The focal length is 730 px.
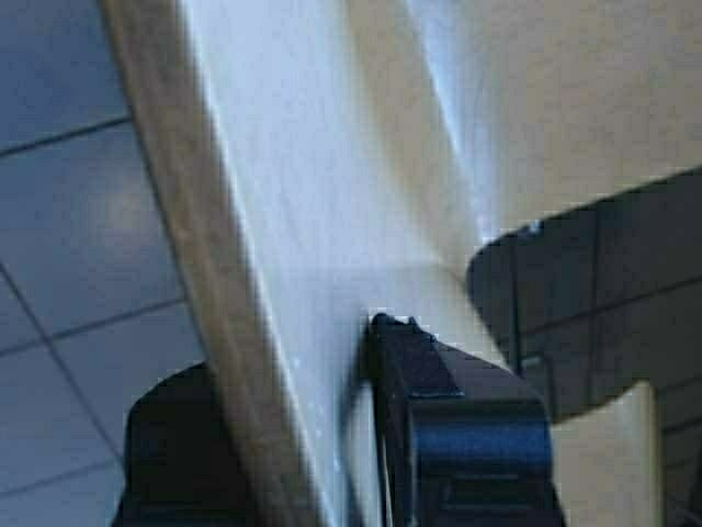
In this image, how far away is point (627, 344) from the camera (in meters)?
1.139

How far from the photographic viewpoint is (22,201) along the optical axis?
2.847 ft

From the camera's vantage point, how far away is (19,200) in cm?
86.6

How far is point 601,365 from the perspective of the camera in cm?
115.4

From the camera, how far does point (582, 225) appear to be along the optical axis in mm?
1007

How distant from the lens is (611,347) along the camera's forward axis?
1141 millimetres
